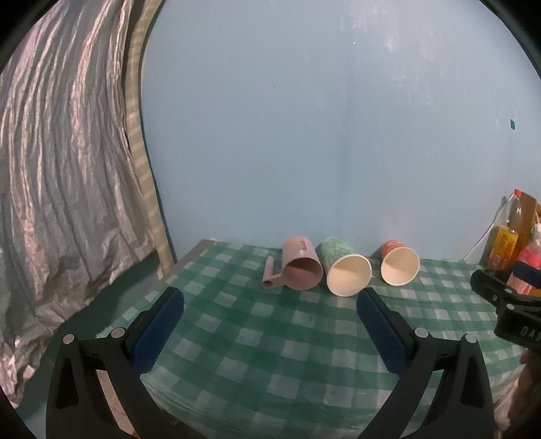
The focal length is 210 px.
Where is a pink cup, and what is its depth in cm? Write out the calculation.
Position in the image: (301, 273)
Edge pixels: (291, 288), (295, 237)
Size in the image = √((295 − 291)² + (288 − 237)²) = 51 px
Actual size ≈ 10.3 cm
Depth = focal length × actual size / size in the image = 210 × 10.3 / 51 = 42.4 cm
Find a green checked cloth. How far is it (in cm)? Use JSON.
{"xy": [252, 362], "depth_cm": 23.1}
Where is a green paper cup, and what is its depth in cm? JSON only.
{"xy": [348, 270], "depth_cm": 38.7}
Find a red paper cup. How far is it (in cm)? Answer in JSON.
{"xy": [401, 262], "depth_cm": 38.3}
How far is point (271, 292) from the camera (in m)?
0.367
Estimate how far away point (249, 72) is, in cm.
37.9
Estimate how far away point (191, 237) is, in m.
0.581
